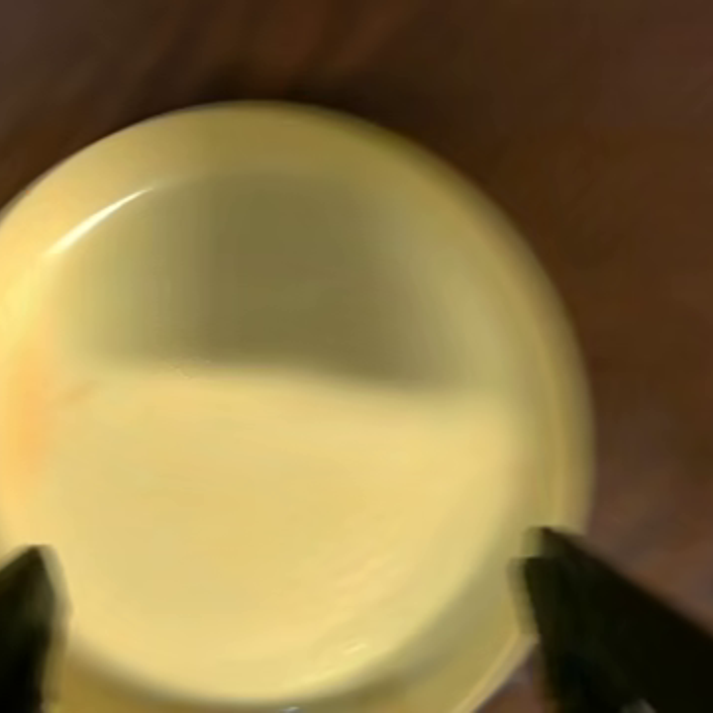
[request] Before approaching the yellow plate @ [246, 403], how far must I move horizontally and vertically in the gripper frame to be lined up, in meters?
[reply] 0.008 meters to the left and 0.021 meters down.
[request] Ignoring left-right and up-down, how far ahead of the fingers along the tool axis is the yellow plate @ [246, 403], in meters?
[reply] 0.095 meters.
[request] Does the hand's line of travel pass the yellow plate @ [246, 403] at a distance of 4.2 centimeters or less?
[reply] Yes.
